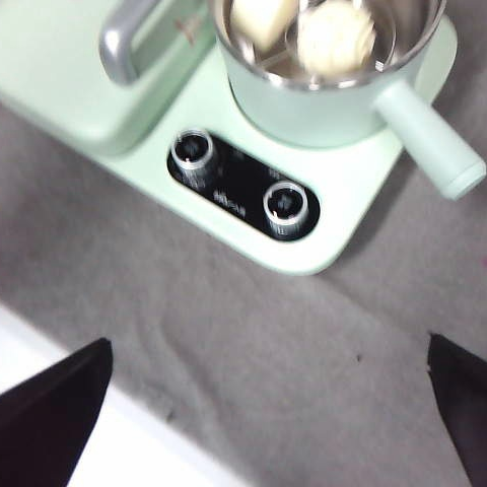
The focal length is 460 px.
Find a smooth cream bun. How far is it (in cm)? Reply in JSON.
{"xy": [262, 18], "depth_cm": 32.8}
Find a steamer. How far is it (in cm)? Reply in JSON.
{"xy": [343, 107], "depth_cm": 30.4}
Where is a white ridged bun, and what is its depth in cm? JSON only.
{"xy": [337, 35], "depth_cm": 31.9}
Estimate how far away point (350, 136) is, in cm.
34.6
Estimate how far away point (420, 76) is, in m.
0.38
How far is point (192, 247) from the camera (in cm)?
41.0
